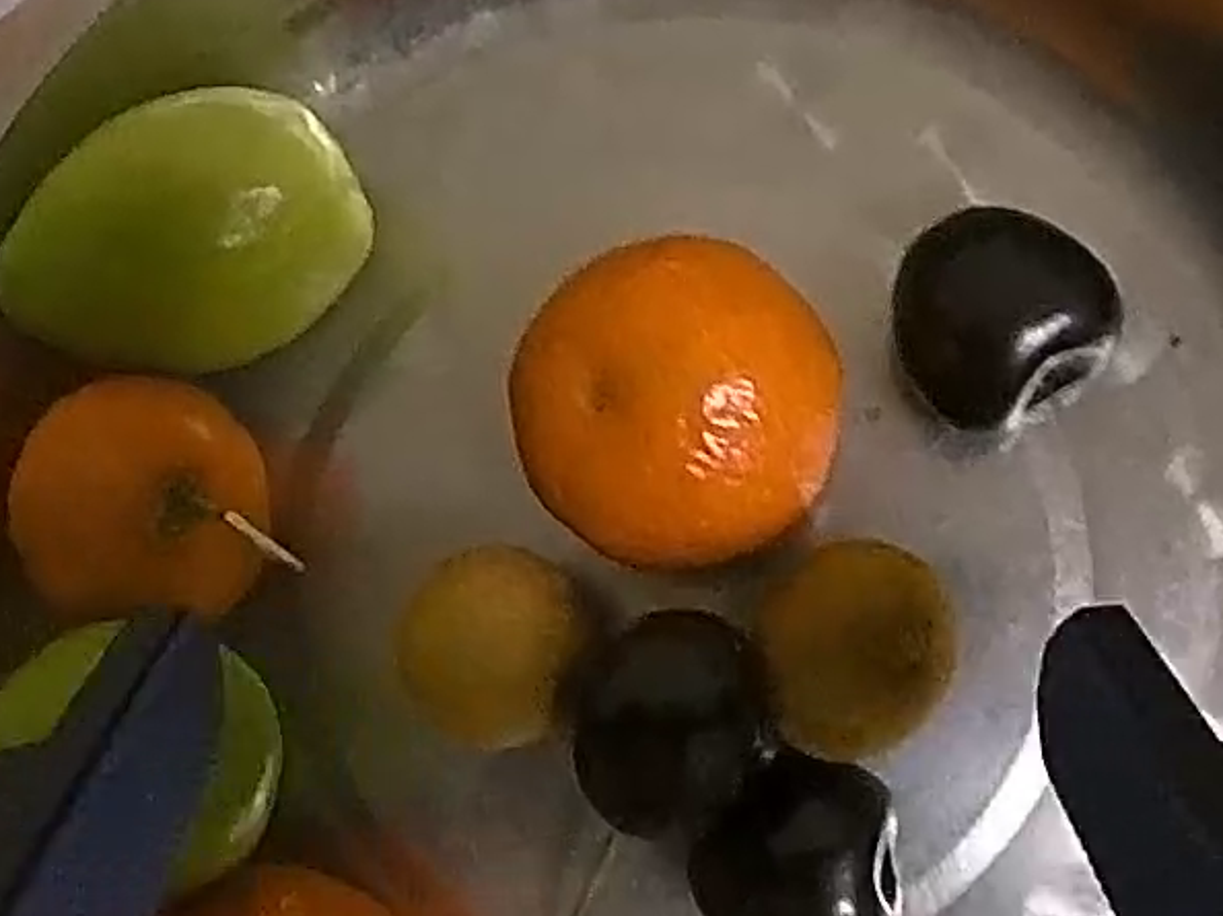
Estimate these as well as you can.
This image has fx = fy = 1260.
Input: width of the dark round fruit located at (999, 299) in m?
Output: 0.028 m
Input: Taking depth into account, what's the distance between the dark glossy fruit located at (793, 867) and the dark round fruit located at (999, 299) in m?
Output: 0.071 m
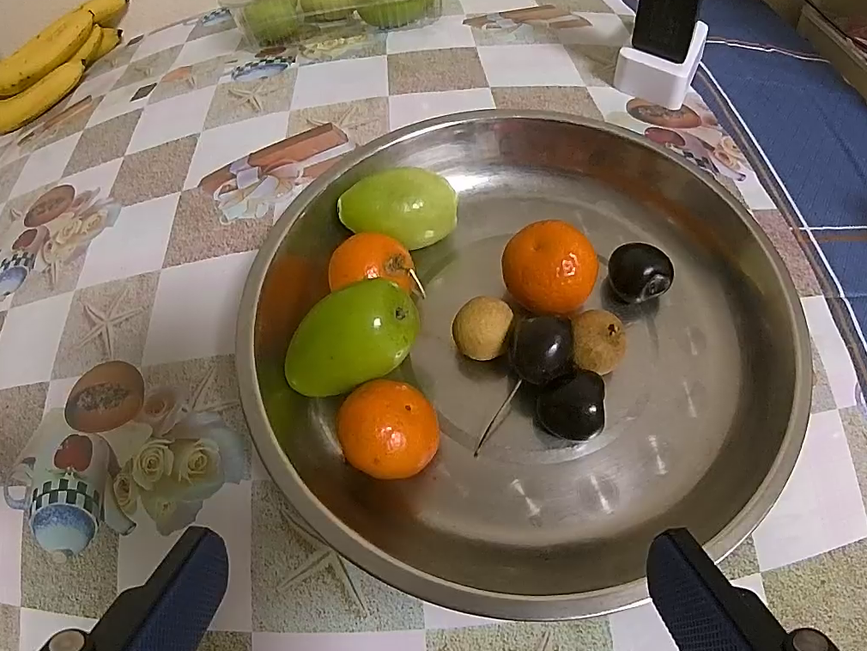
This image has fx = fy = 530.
Input: width of the dark plum-like fruit located at (543, 343) in m?
Output: 0.023 m
Input: Taking depth into account, what's the distance between the round shiny steel dish located at (533, 529) and the dark plum-like fruit located at (543, 343) in m?
Output: 0.069 m
